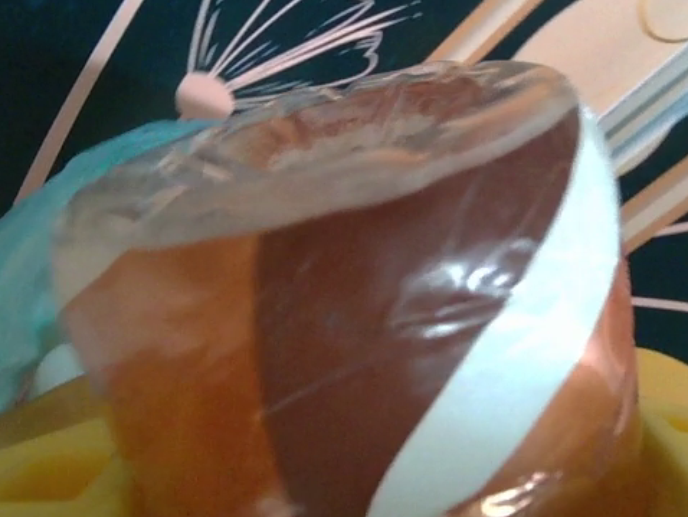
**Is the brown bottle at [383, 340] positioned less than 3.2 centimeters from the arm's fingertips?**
no

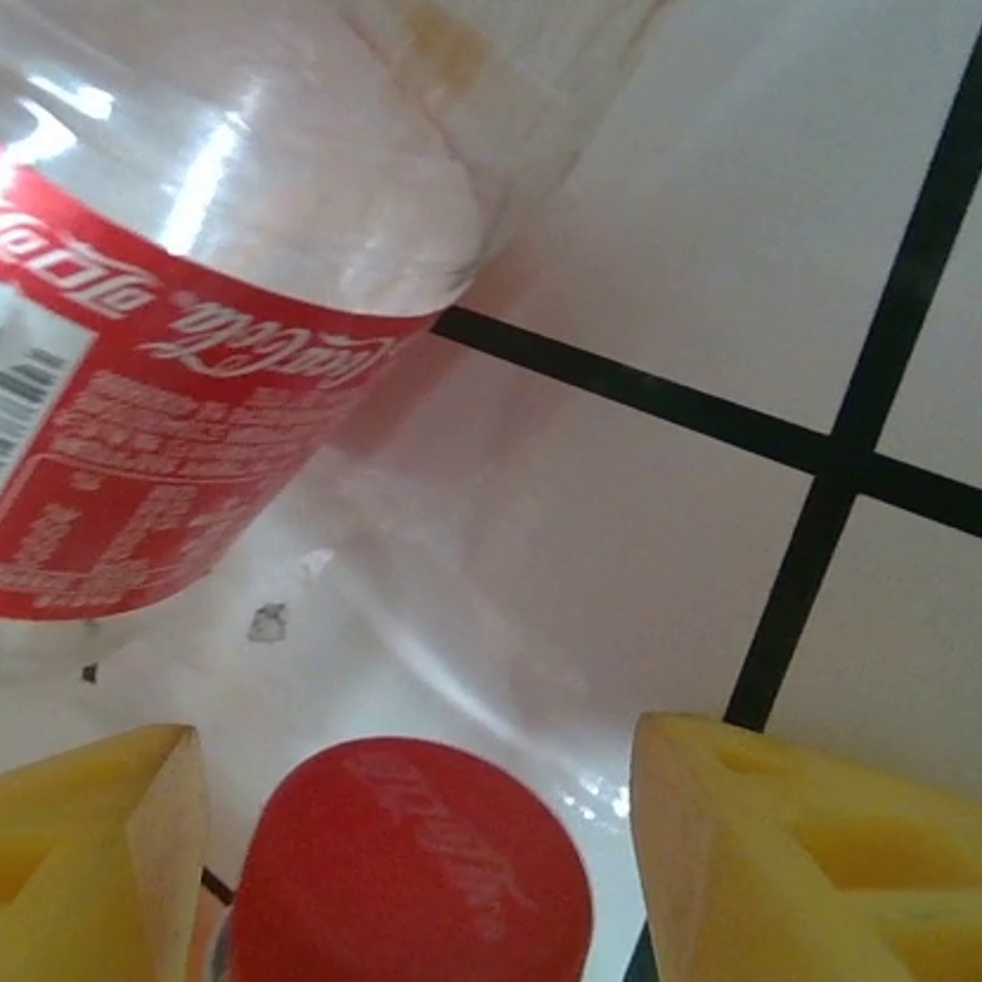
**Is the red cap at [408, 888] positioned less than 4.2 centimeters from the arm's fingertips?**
yes

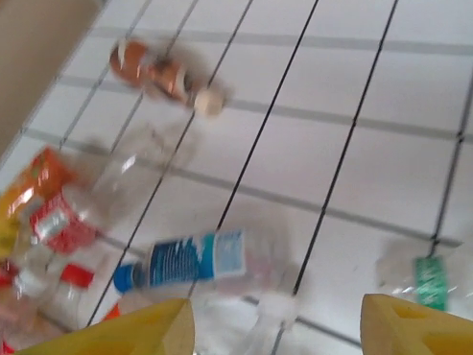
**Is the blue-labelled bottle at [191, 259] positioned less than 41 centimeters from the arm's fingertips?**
yes

